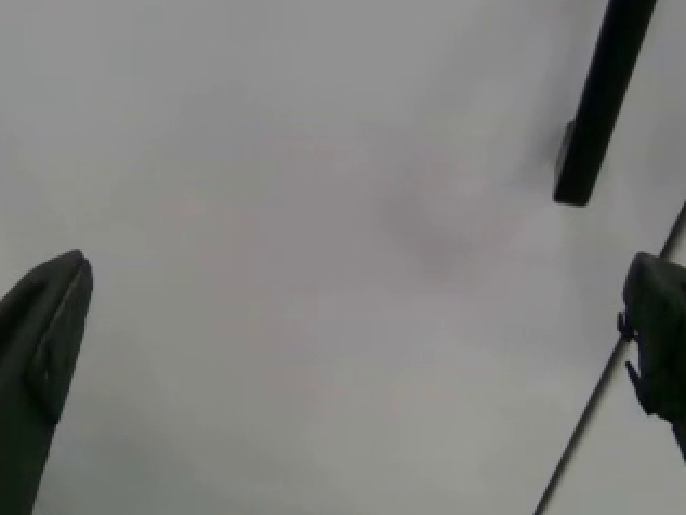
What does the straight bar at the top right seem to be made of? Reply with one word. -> Metal
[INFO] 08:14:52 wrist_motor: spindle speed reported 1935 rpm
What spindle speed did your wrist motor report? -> 1935 rpm
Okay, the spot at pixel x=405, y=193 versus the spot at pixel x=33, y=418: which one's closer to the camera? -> The spot at pixel x=33, y=418
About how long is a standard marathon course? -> A standard marathon is about 42.2 kilometres long.
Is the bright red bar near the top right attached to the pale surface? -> The bar near the top right is black, not bright red.
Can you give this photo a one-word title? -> Handle
